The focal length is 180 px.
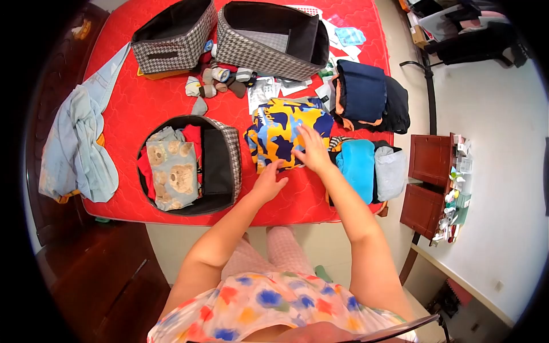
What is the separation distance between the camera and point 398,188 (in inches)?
30.17

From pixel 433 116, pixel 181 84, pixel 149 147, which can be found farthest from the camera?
pixel 433 116

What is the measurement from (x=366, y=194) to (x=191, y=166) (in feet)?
2.48

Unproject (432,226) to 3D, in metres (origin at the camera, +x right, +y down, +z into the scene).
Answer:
(1.129, 0.396, 1.017)

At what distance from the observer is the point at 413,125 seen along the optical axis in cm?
126.9

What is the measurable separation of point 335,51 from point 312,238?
132.7 cm

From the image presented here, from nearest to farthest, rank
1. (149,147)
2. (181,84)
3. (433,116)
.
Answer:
(149,147)
(181,84)
(433,116)

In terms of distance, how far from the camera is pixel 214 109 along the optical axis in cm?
67.9

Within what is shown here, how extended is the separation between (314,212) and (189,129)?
0.69 m

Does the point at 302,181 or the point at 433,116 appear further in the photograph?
the point at 433,116

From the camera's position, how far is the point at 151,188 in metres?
0.57

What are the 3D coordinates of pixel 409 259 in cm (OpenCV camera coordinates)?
(144.0, 100.1, 159.7)

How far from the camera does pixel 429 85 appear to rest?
1171 mm

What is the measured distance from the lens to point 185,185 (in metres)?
0.60

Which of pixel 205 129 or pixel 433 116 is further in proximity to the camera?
pixel 433 116

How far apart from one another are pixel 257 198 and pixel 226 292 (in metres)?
0.24

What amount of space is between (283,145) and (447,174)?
1.24 meters

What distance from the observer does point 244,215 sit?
41.6cm

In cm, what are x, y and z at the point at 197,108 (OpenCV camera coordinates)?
(-39.8, -29.7, 63.6)

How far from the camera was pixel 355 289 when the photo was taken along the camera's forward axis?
0.28 meters

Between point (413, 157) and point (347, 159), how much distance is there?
104.4 centimetres

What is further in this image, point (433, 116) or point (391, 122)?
point (433, 116)

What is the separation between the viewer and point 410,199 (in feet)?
4.37
